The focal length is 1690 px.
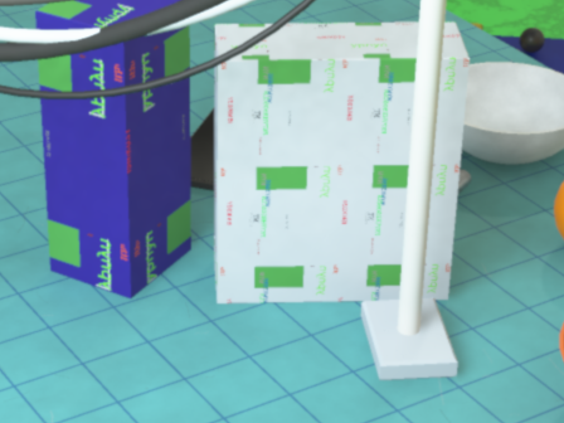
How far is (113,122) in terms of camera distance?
113.9 centimetres

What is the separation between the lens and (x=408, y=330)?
1146 mm

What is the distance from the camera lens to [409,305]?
1136 millimetres

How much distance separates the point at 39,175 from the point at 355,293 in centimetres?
30.4

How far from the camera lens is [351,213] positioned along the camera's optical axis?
1.172m

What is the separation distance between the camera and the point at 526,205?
133.5cm

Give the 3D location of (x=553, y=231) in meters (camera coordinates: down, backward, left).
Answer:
(0.015, -1.302, -0.207)

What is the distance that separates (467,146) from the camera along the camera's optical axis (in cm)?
136.9

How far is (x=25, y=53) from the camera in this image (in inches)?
39.85

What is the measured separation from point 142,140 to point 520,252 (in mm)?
307

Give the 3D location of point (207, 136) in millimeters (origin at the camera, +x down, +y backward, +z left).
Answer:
(-62, -1406, 62)

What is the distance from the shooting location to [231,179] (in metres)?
1.152

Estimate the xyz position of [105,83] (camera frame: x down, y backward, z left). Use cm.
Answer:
(-8.5, -112.8, 11.8)

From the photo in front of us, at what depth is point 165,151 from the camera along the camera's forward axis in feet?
3.907
